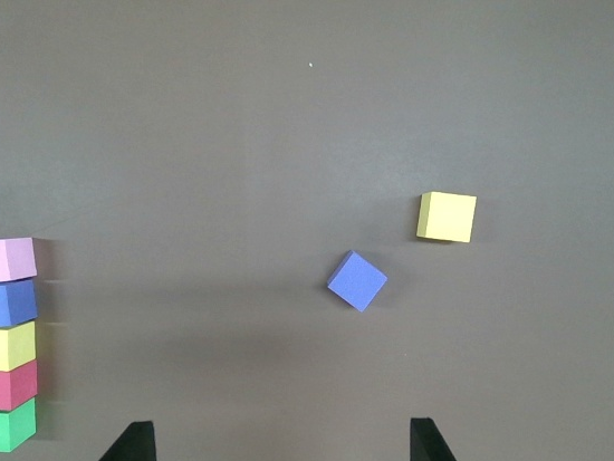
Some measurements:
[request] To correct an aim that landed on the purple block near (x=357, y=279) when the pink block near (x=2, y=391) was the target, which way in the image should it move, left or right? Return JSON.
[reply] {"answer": "left"}
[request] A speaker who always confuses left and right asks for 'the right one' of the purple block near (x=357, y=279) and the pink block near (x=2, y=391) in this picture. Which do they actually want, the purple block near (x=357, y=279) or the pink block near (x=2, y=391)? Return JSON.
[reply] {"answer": "the pink block"}
